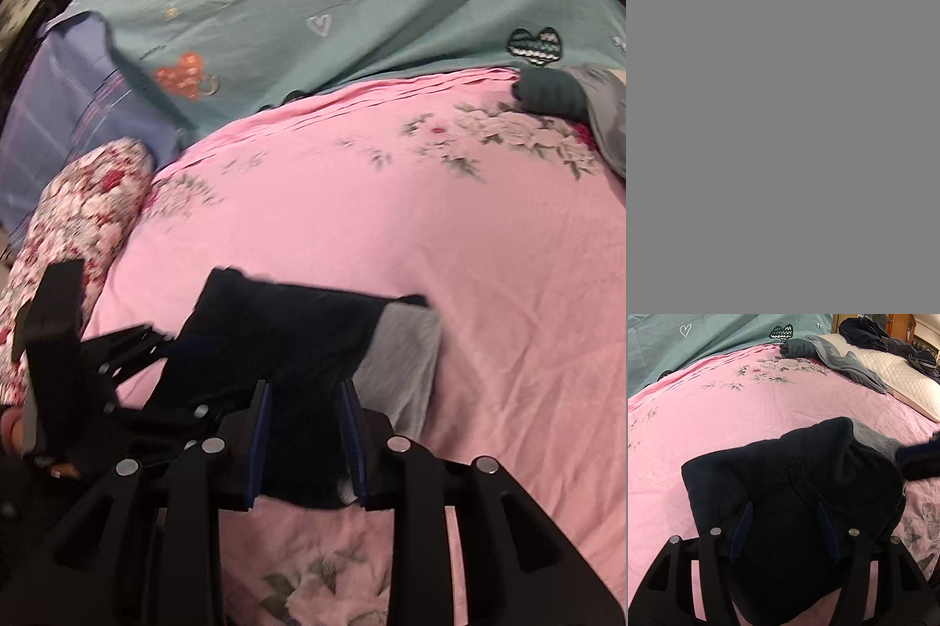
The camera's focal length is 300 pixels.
Between the red floral pillow seen at 85,206 and the surface at 474,138, the one that comes first in depth is the surface at 474,138.
Comparing the surface at 438,356 with the surface at 391,512, the nearer to the camera is the surface at 391,512.
A straight line from the red floral pillow seen at 85,206 to the surface at 210,418 would be 663 mm long.
